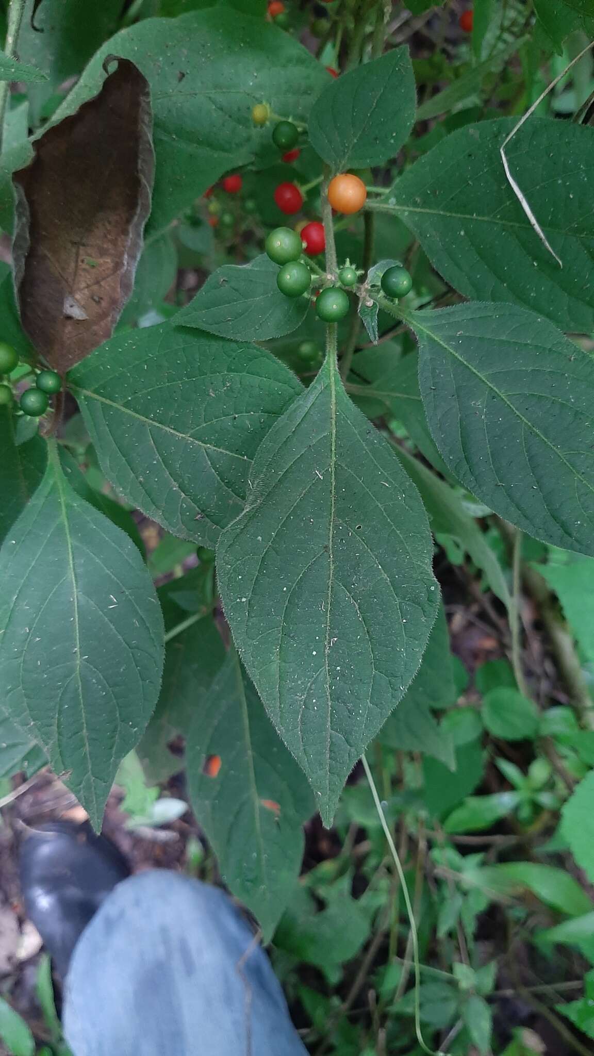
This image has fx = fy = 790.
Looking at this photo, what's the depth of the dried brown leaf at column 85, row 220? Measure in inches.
roughly 9.5 inches
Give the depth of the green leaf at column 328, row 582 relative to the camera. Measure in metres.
roughly 0.196 metres
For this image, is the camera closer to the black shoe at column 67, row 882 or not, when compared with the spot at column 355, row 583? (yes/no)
no
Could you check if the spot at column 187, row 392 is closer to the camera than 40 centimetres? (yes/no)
yes
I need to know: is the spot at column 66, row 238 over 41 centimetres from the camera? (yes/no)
no
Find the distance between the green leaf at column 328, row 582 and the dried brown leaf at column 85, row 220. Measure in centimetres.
roughly 13.7 centimetres
